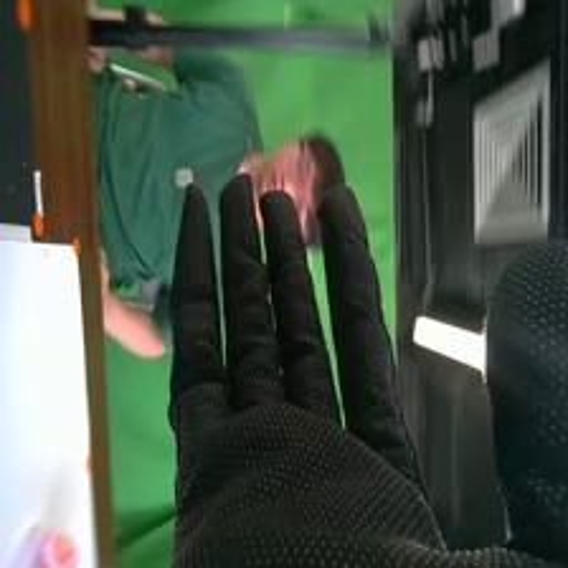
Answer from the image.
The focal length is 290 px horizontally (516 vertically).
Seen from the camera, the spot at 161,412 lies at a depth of 1300 millimetres.
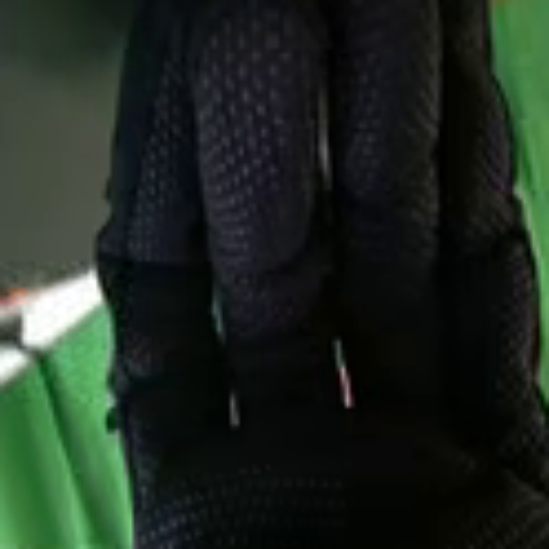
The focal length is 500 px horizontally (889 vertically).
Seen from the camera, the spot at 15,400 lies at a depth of 1506 millimetres.
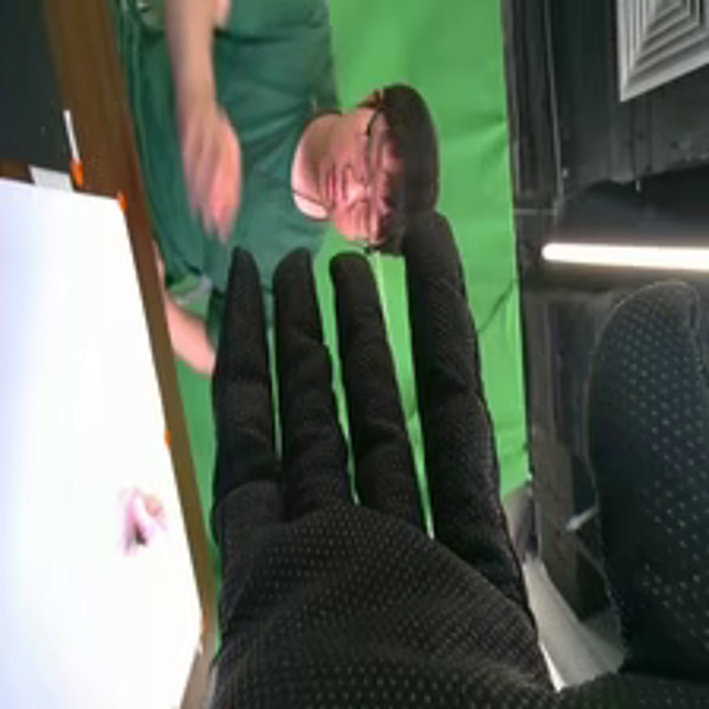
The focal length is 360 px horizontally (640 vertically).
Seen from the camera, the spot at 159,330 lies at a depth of 425 millimetres.
